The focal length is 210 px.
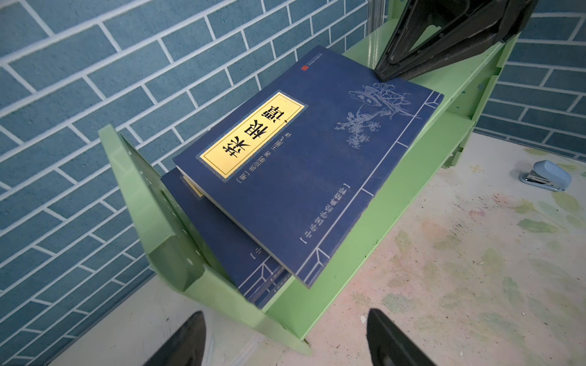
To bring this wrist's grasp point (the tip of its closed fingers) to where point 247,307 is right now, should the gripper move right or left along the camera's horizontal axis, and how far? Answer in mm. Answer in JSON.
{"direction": "left", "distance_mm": 23}

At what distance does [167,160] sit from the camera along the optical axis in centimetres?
43.8

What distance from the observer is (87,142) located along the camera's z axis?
34.5 cm

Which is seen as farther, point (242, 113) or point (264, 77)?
point (264, 77)

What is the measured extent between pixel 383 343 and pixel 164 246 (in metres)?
0.093

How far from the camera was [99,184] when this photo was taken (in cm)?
38.3

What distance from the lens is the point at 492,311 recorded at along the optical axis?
32.6 cm

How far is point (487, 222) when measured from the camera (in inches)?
15.99

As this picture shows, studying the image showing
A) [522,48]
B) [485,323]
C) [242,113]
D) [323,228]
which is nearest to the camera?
[323,228]

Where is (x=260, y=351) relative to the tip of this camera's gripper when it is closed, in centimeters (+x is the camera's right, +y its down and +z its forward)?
(-4.4, 20.4, 27.7)

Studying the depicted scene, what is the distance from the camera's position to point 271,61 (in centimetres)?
48.2

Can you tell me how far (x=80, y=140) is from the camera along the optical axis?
0.339 metres

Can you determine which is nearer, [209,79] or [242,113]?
[242,113]

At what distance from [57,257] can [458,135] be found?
31.41 inches

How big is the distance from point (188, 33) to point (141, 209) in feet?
1.302

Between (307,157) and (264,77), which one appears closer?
(307,157)

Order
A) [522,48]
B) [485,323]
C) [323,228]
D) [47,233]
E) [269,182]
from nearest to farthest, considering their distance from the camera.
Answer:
1. [323,228]
2. [269,182]
3. [485,323]
4. [47,233]
5. [522,48]

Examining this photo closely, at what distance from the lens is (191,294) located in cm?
8.8

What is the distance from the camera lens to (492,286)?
0.345 metres

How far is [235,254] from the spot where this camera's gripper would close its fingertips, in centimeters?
5.2

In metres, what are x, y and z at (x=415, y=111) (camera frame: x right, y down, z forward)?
(0.102, -0.065, 0.160)

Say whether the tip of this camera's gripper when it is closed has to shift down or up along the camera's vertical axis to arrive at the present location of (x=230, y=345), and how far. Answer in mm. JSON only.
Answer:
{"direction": "down", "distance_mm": 205}

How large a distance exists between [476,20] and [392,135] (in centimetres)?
7.4

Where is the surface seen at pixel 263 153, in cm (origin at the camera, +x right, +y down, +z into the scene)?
(-1.7, -3.3, 15.8)

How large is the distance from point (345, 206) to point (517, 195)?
52.9 cm

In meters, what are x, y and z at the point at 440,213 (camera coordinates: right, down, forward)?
(0.333, 0.027, 0.440)

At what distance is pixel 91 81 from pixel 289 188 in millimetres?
385
